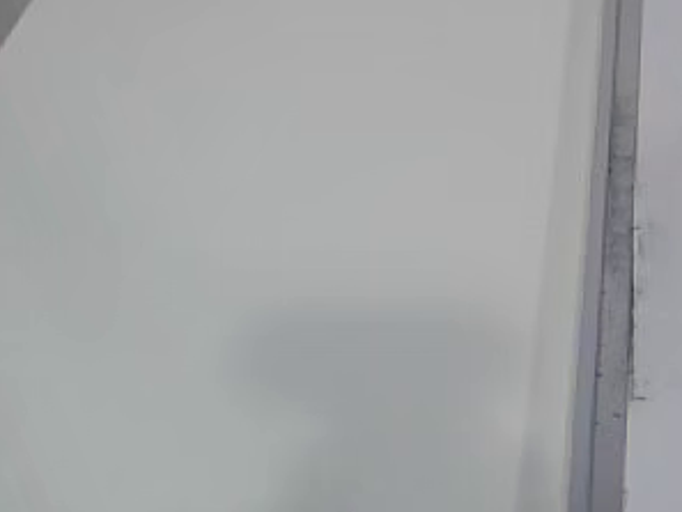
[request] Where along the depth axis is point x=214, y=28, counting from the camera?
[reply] 0.548 meters
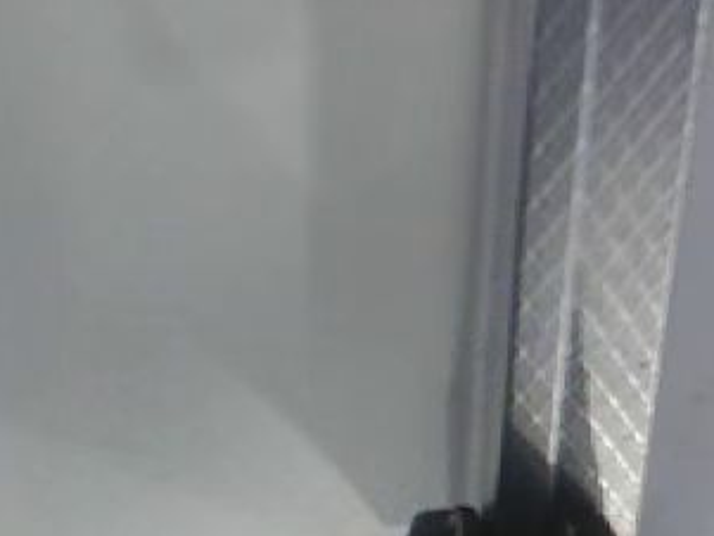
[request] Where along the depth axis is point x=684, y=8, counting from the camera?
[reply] 0.113 meters
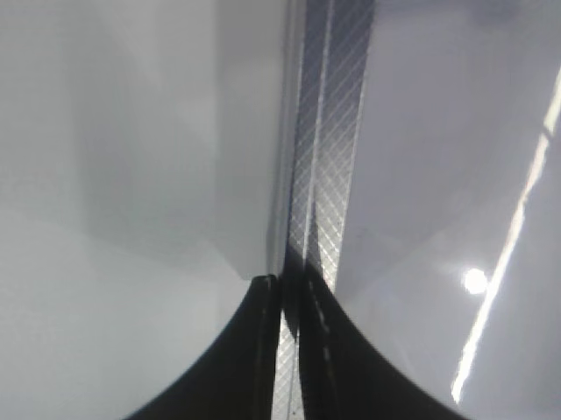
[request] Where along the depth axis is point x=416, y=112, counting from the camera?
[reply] 0.121 meters
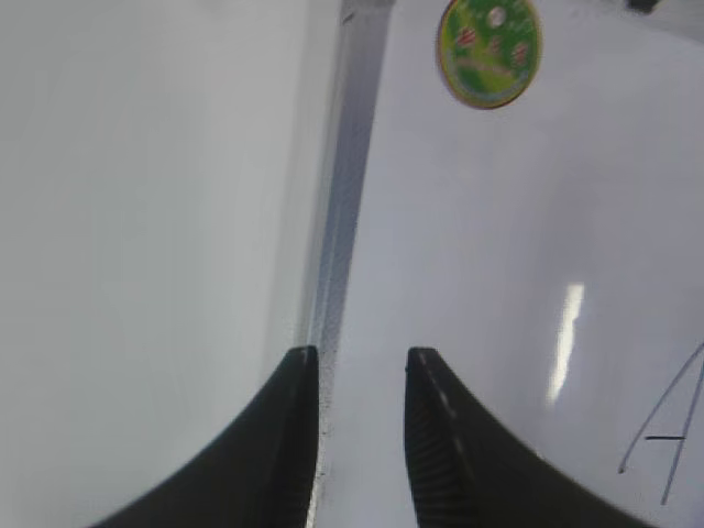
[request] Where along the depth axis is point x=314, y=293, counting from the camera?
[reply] 0.247 meters
